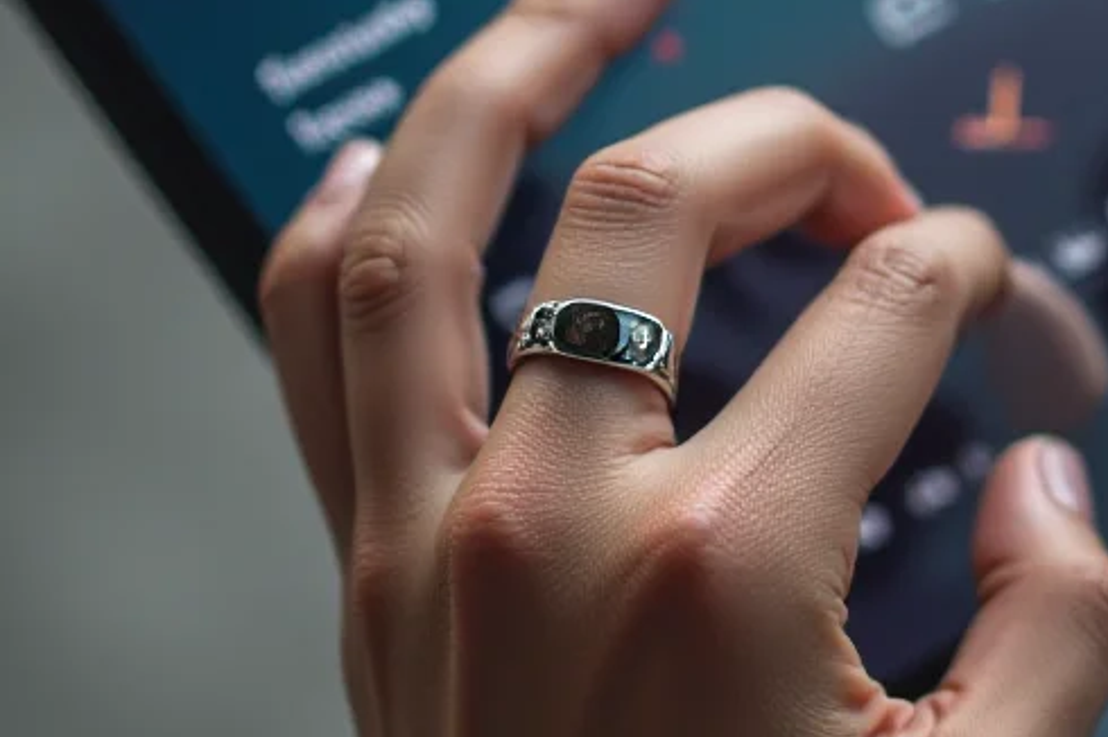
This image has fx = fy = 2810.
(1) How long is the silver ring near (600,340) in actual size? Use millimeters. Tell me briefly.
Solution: About 20 mm, I think.
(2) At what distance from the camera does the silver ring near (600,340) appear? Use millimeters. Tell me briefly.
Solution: Somewhere near 353 mm.
